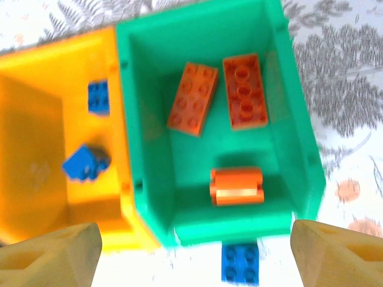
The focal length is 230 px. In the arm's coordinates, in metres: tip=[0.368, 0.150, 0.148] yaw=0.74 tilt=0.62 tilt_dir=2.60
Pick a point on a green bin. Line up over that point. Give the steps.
Green bin: at (149, 120)
Going straight down, the gripper lands at: (220, 205)
Offset right in the picture ≈ -0.051 m
Offset up in the picture ≈ 0.069 m
Picture right, in the arm's axes = (cos(yaw), sin(yaw)) = (cos(0.74), sin(0.74)) = (0.738, 0.674)
Picture up, in the arm's axes = (-sin(yaw), cos(yaw)) = (-0.674, 0.738)
Move = offset right × picture right + offset up × picture up = -0.051 × (0.738, 0.674) + 0.069 × (-0.674, 0.738) = (-0.084, 0.017) m
Target = tip + move = (0.368, 0.150) + (-0.084, 0.017) = (0.284, 0.167) m
Distance to move = √((-0.084)² + 0.017²) = 0.086 m
Lined up before the move (within 0.02 m)? 0.086 ≥ 0.02, so no
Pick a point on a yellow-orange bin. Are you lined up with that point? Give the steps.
Yellow-orange bin: at (36, 120)
Going straight down, the gripper lands at: (220, 205)
Offset right in the picture ≈ -0.175 m
Offset up in the picture ≈ 0.083 m
Picture right, in the arm's axes = (cos(yaw), sin(yaw)) = (cos(0.74), sin(0.74)) = (0.738, 0.674)
Picture up, in the arm's axes = (-sin(yaw), cos(yaw)) = (-0.674, 0.738)
Move = offset right × picture right + offset up × picture up = -0.175 × (0.738, 0.674) + 0.083 × (-0.674, 0.738) = (-0.185, -0.057) m
Target = tip + move = (0.368, 0.150) + (-0.185, -0.057) = (0.183, 0.093) m
Distance to move = √((-0.185)² + (-0.057)²) = 0.194 m
Lined up (within 0.02 m)? 0.194 ≥ 0.02, so no
